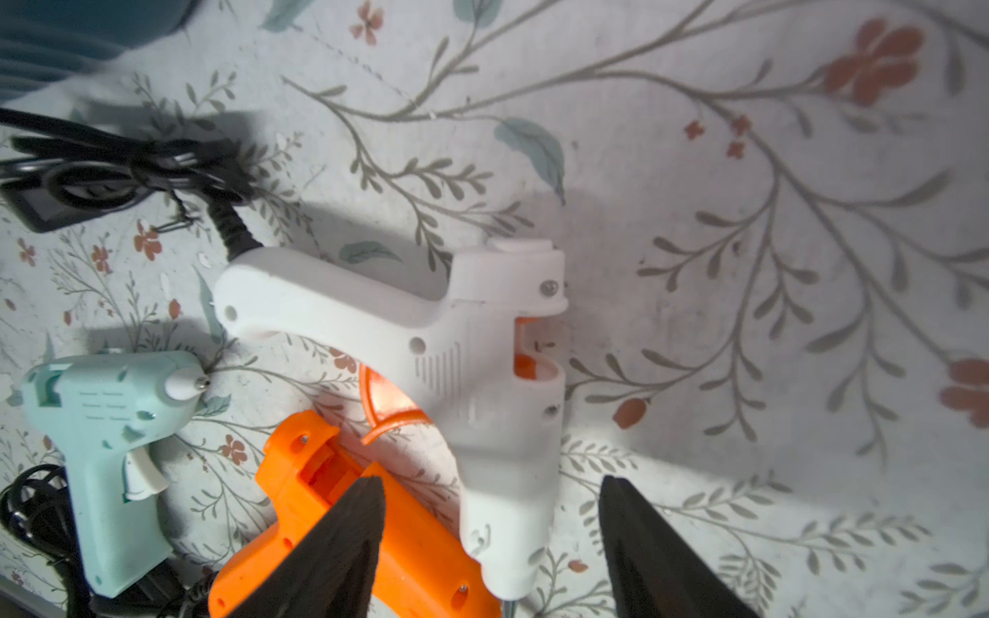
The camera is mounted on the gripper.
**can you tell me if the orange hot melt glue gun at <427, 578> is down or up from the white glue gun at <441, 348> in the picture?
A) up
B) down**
B)

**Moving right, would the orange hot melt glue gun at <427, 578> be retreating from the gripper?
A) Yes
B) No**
B)

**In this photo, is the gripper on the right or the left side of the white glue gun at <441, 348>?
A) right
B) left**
A)

